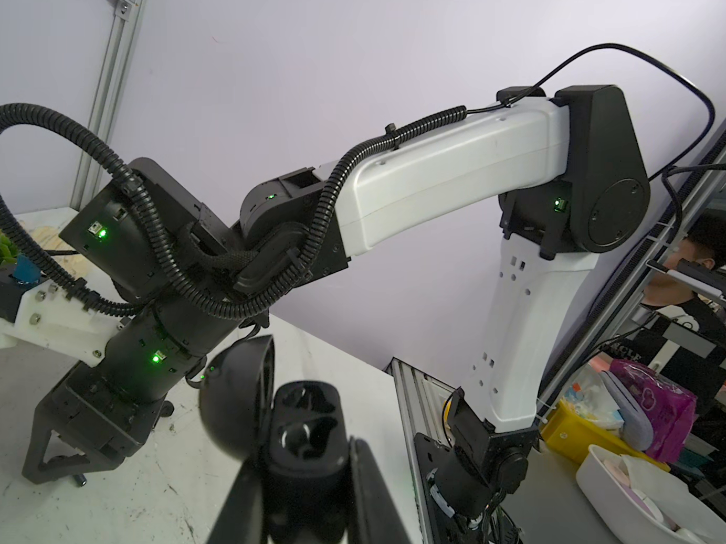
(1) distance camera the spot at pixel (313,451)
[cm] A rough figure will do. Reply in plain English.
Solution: Close to 8 cm.
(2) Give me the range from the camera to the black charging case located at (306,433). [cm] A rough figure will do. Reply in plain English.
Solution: 8 cm or so.
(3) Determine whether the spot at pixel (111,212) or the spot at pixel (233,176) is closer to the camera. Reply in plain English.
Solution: The spot at pixel (111,212) is nearer.
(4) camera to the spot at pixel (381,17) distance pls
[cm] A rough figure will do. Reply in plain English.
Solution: 61 cm, roughly.
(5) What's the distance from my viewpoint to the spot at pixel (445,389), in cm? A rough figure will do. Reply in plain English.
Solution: About 79 cm.
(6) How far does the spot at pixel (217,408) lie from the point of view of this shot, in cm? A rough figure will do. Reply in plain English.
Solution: Roughly 8 cm.
